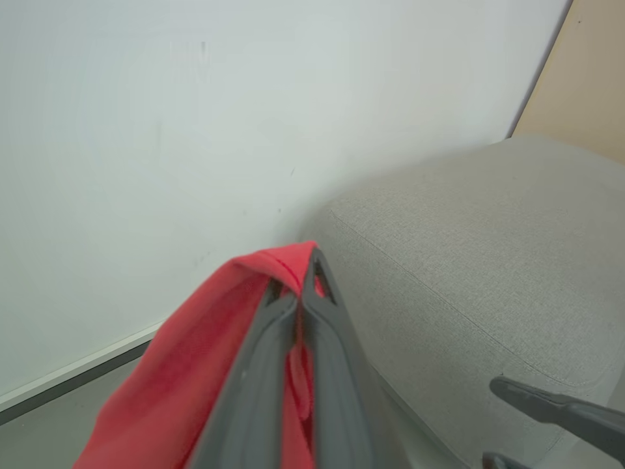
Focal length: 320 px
Question: Please report the distance between the lens and the spot at pixel (x=431, y=110). Report lengths in cm.
Answer: 88.7 centimetres.

Question: Compute the norm of the vector from the sofa at (x=497, y=240) to the spot at pixel (x=128, y=256). Report lengths in cm.
Answer: 62.1 centimetres.

Question: Please compute the straight-line distance between the spot at pixel (x=217, y=200) and the spot at pixel (x=531, y=327). Report lengths in cm.
Answer: 52.4 centimetres.

